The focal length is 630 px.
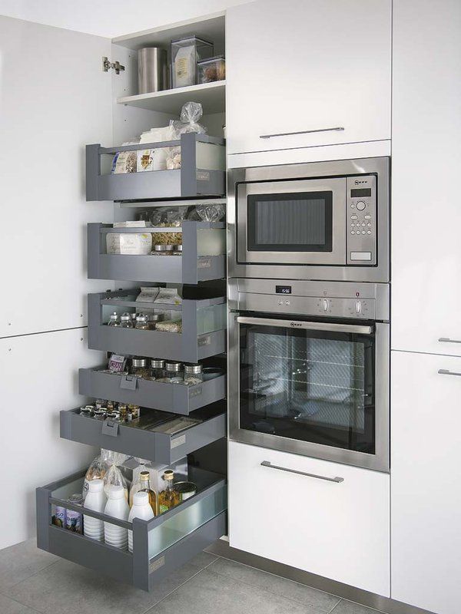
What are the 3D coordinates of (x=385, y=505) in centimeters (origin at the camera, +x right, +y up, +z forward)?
(49, -63, 198)

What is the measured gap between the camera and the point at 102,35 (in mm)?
2588

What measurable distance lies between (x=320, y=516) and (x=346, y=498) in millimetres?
125

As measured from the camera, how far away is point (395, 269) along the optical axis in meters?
1.90

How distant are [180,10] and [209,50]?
409 millimetres

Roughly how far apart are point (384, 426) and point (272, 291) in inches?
22.5

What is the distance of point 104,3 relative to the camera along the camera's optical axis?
2.65 m

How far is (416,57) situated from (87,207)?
131cm

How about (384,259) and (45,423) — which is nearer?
(384,259)

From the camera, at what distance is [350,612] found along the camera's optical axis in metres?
2.11

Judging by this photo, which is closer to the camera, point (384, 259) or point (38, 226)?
point (384, 259)

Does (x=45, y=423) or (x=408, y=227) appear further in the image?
(x=45, y=423)

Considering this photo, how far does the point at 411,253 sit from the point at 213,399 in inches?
34.1

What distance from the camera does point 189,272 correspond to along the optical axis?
6.90 ft

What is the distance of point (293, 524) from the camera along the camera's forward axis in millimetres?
2168

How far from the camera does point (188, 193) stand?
2.12 m

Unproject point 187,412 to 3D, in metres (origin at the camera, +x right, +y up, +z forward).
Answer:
(-0.15, -0.36, 2.13)

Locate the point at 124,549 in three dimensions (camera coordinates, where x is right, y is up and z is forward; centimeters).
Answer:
(-36, -81, 211)

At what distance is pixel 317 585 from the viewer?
2258 millimetres

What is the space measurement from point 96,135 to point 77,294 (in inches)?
24.8

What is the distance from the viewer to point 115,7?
268 cm
